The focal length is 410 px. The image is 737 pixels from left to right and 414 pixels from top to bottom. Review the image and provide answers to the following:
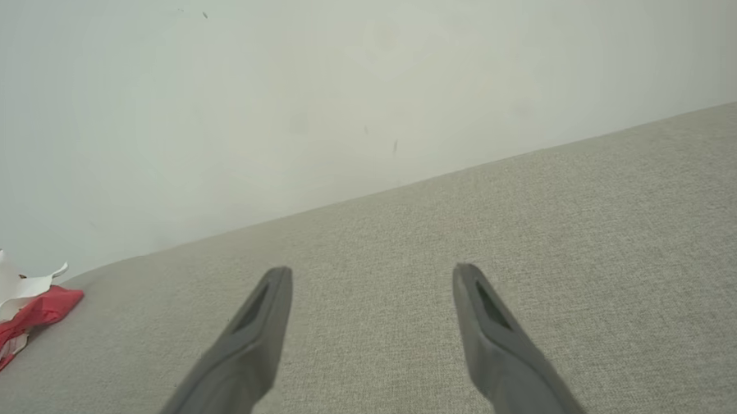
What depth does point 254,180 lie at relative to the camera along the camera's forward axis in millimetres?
685

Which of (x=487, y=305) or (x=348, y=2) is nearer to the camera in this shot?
(x=487, y=305)

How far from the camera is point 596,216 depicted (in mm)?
272

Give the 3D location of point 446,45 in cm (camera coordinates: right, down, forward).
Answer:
(10.5, -20.9, 55.6)

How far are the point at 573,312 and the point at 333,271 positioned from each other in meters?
0.19

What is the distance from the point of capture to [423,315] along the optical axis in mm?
245

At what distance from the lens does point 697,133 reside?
0.34m

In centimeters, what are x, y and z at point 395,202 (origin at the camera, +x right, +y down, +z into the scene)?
(3.0, -0.5, 42.3)

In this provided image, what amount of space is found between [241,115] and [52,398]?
44.5cm

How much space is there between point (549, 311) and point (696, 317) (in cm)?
6.8

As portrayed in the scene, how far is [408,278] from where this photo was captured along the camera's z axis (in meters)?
0.28

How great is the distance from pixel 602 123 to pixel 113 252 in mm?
881

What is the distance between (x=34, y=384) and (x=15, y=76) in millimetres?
561

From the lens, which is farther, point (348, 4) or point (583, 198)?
point (348, 4)

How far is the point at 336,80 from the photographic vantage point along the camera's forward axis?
59.9 centimetres

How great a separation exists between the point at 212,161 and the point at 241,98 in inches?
4.66

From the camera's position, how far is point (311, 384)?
229mm

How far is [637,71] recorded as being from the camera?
524mm

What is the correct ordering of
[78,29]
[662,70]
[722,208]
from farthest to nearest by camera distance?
[78,29], [662,70], [722,208]

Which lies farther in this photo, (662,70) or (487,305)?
(662,70)

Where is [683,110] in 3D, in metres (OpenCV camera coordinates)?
(0.422, -0.131, 0.530)

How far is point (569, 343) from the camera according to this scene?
7.51 inches

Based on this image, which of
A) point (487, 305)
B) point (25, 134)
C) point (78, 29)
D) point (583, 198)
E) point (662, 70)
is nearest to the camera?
point (487, 305)
